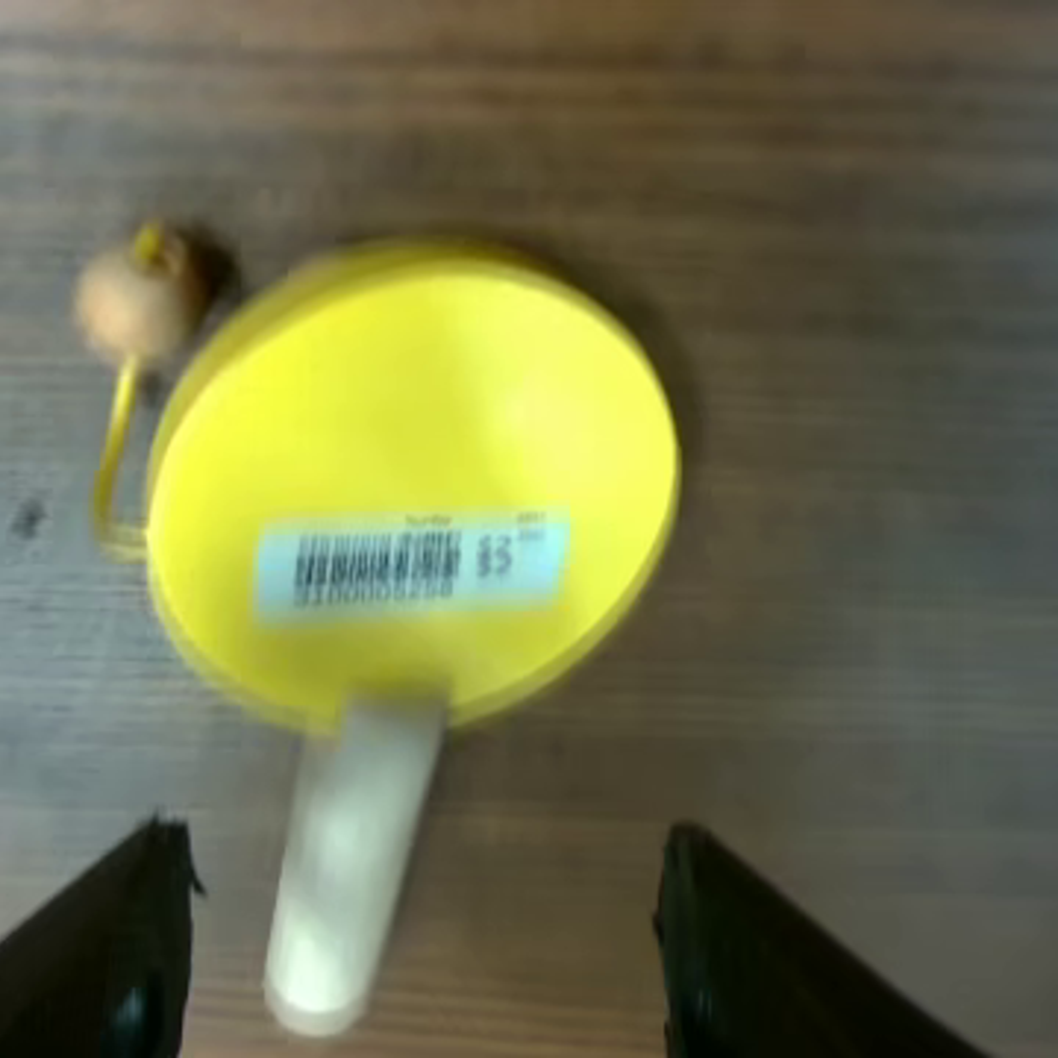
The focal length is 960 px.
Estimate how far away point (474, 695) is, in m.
0.103
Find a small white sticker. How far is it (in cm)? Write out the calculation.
Position in the image: (348, 568)
Edge pixels: (257, 574), (565, 554)
Size in pixels = √((565 − 257)² + (574 − 554)²) = 309 px
Physical size ≈ 3.0 cm
Depth = focal length × physical size ÷ size in pixels = 960 × 3.0 ÷ 309 = 9.3 cm
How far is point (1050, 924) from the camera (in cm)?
13.6
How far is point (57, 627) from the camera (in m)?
0.115
